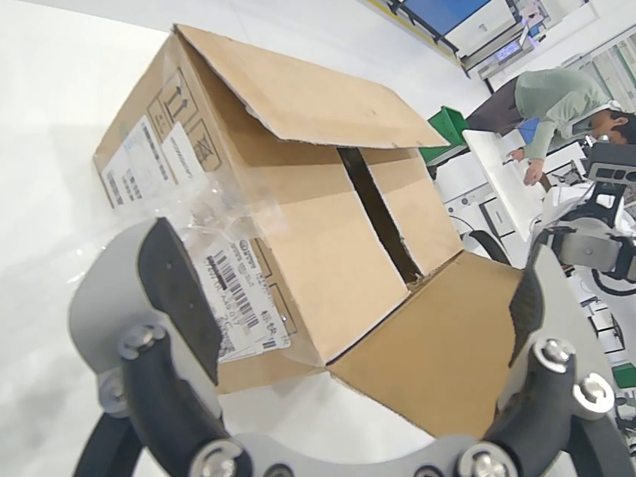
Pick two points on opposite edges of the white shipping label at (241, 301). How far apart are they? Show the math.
True size ≈ 7.6 cm
Endpoints: (226, 242), (255, 355)
Size in the image = √((255 − 226)² + (355 − 242)²) = 117 px
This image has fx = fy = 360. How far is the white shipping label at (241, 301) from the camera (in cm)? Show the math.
Depth = focal length × true size ÷ size in the image = 360 × 7.6 ÷ 117 = 23.4 cm
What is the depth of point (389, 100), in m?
0.402
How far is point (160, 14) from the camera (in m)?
1.344
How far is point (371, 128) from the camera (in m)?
0.311
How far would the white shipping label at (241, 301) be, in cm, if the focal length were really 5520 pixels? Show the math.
Depth = focal length × true size ÷ size in the image = 5520 × 7.6 ÷ 117 = 358.6 cm
